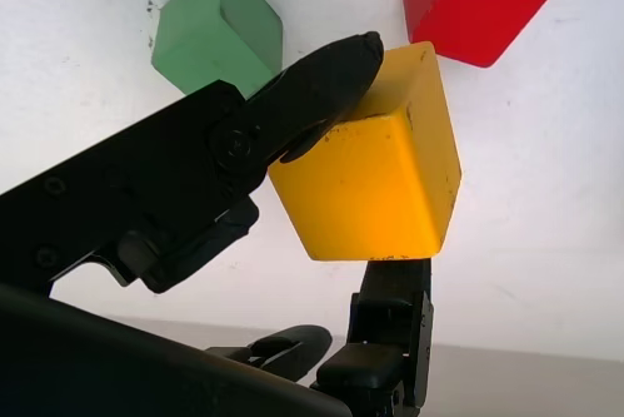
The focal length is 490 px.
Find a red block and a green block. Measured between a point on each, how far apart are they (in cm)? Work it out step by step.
Red block: at (470, 18), depth ≈ 22.1 cm
Green block: at (220, 33), depth ≈ 23.3 cm
Offset in the image plane ≈ 11.6 cm
Depth offset = 23.3 - 22.1 = 1.2 cm
Distance = sqrt(offset in the image plane^2 + depth offset^2) = sqrt(11.6^2 + 1.2^2) = 11.7 cm
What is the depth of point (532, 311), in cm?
68.4
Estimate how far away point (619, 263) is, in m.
0.554
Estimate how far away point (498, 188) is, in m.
0.424
